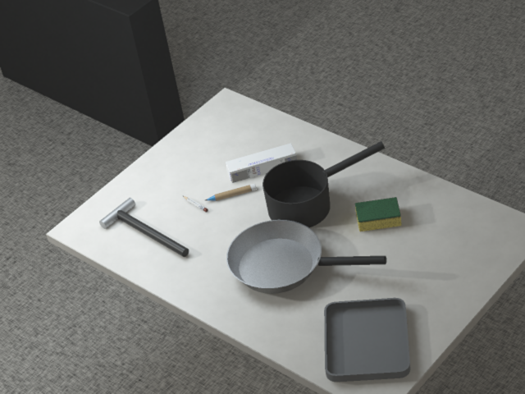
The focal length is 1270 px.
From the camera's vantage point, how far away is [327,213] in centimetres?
330.3

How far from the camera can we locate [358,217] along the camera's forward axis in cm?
322.6

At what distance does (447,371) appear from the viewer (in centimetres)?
370.8

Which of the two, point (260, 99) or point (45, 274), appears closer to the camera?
point (45, 274)

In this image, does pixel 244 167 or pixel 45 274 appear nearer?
pixel 244 167

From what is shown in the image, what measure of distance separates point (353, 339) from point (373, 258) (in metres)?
0.215

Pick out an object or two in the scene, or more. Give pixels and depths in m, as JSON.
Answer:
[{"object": "marker", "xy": [232, 192], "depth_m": 3.392}, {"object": "tray", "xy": [366, 340], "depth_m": 2.968}]

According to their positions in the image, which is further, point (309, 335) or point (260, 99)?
point (260, 99)

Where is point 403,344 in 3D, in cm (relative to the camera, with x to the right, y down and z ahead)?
(32.7, 34.2, 294.5)

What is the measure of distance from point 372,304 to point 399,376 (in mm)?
229

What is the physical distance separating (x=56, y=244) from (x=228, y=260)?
51.6 centimetres

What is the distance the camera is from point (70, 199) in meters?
4.491

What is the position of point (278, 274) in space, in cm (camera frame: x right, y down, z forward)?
(4.0, 19.3, 316.1)

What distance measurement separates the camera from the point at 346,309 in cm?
304.6

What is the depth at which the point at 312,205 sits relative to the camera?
323.0cm

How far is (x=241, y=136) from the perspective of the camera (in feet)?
11.764

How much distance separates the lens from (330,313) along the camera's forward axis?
304.5 centimetres

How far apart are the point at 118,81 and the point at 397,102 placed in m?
1.020
